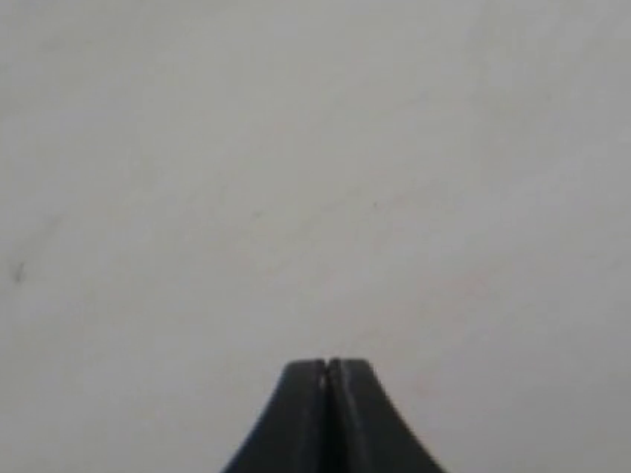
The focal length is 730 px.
1. Check the photo: how much farther is the surface at (x=26, y=66) than the surface at (x=524, y=320)?
about 1.5 in
2. Tell me the distance between the surface at (x=26, y=66) and the surface at (x=93, y=153).
about 1.7 in
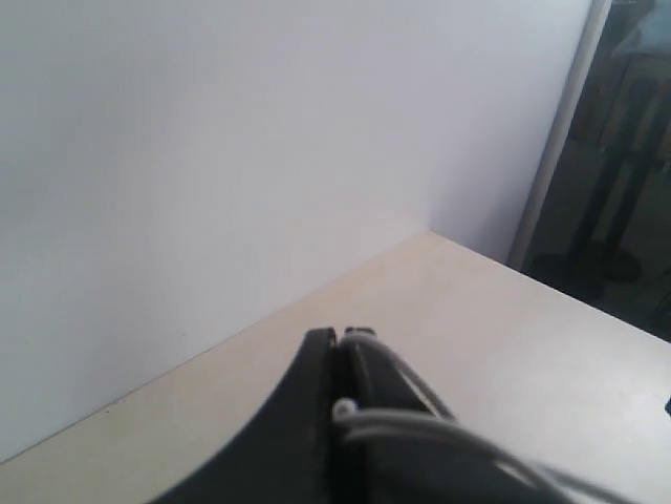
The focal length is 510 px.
3. Check the photo: how much farther is the surface at (x=237, y=313) than the surface at (x=79, y=120)?
about 10.0 in
4. Tell me the distance between the surface at (x=246, y=326) and the surface at (x=652, y=43).
about 133.1 in
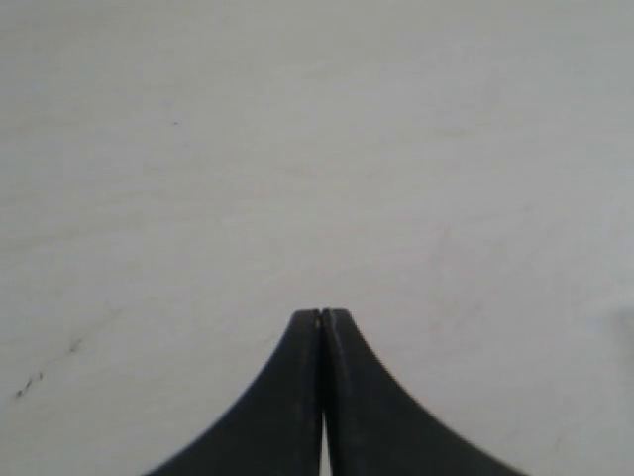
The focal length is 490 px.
5. Tell me the distance between the surface at (x=324, y=244) and the surface at (x=83, y=292).
about 4.7 in
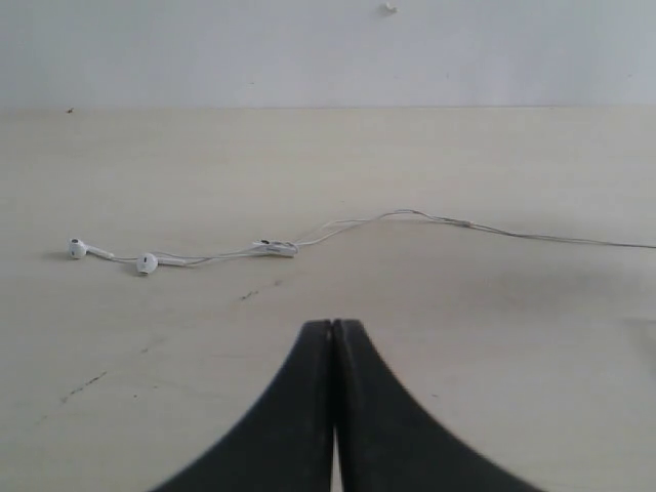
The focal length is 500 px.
6. Tell me the distance between the surface at (x=473, y=122) and the surface at (x=628, y=455).
about 17.6 in
